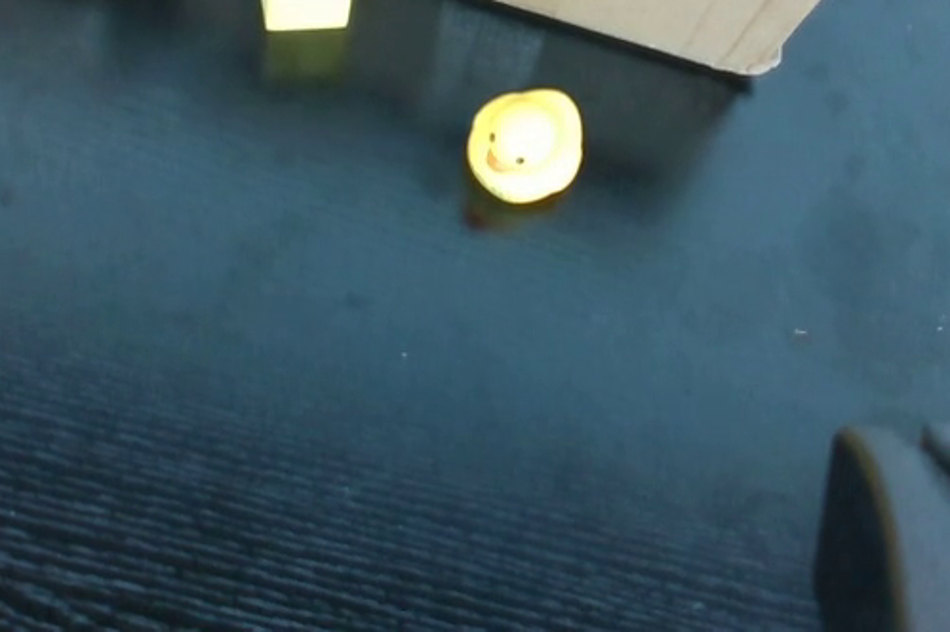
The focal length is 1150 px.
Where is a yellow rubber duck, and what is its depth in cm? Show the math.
Position in the image: (524, 141)
Endpoints: (469, 146), (581, 146)
Span in the image = 581 - 469 = 112 px
Real span ~ 4.6 cm
Depth = focal length * real span / span in the image = 1150 * 4.6 / 112 = 47.2 cm
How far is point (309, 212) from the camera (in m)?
0.46
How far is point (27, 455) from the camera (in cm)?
40.0
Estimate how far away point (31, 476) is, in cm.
39.7
